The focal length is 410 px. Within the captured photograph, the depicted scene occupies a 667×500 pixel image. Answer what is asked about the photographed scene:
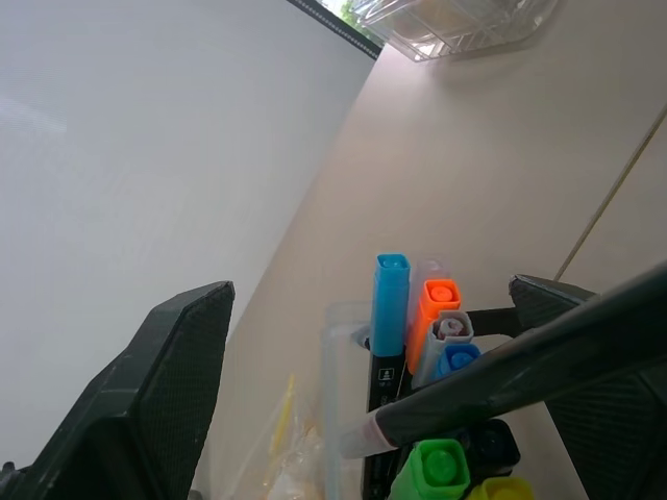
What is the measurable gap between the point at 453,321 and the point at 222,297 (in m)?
0.053

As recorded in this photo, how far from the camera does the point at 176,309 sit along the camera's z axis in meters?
0.076

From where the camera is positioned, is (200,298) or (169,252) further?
(169,252)

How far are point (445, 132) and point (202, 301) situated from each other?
8.88 inches

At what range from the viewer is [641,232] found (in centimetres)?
13.6

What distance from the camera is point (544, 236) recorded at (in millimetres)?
168

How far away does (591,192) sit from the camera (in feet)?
0.516

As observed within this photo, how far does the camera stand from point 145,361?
6.3cm

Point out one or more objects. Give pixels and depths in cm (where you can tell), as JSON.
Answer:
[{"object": "blue pen", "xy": [392, 302], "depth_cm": 11.4}, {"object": "black pen", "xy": [511, 366]}]

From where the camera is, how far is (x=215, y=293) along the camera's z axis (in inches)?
3.52

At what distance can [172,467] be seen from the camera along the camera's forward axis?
64 mm

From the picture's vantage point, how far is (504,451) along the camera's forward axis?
75 mm

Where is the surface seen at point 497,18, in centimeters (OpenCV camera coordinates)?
(10.4, -14.9, 25.8)

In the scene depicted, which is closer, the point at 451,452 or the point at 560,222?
the point at 451,452

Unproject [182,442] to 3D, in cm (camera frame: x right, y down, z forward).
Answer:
(-2.5, 3.2, 6.8)

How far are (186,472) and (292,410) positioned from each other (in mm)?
241

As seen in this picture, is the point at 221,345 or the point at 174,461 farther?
the point at 221,345
